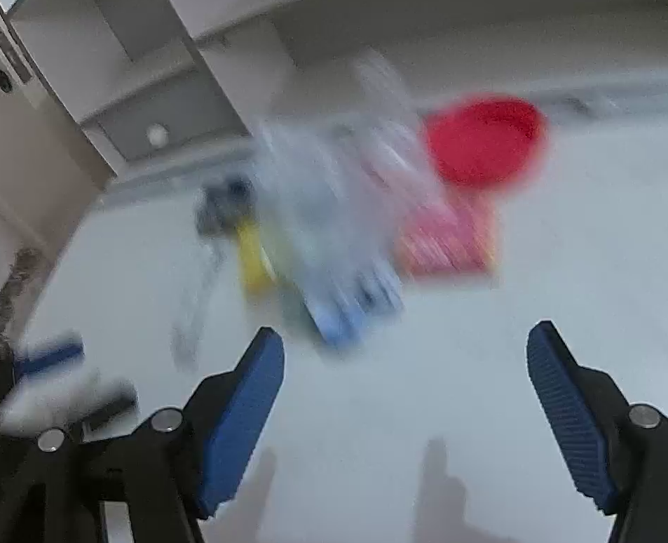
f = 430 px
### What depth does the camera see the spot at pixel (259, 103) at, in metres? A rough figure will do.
0.45 metres, roughly.

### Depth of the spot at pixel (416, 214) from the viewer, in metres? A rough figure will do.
It's roughly 0.24 metres from the lens.

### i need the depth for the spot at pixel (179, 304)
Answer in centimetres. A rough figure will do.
The camera is 33 centimetres from the spot at pixel (179, 304).

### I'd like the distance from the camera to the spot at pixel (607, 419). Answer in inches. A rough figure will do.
Looks like 3 inches.

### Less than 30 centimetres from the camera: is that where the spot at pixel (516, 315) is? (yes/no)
yes

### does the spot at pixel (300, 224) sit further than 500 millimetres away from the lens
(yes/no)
no

